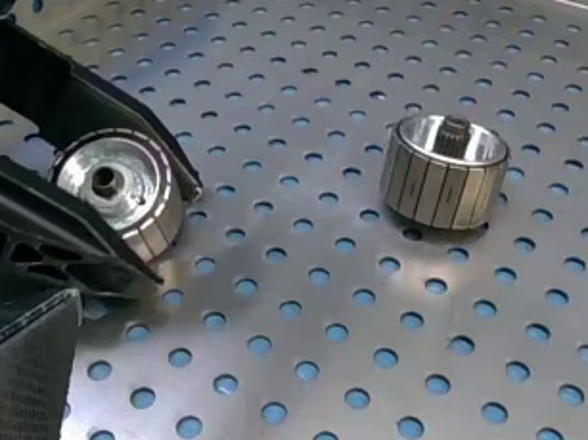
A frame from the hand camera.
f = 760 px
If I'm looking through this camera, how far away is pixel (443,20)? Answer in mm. Roughly 333 millimetres.
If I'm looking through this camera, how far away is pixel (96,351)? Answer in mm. Roughly 200 millimetres.
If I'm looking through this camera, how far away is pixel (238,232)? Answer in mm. Roughly 236 millimetres.
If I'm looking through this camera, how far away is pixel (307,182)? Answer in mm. Roughly 253 millimetres.
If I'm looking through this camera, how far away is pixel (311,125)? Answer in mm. Roughly 277 millimetres.
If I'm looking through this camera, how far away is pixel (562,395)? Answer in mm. Roughly 195 millimetres.
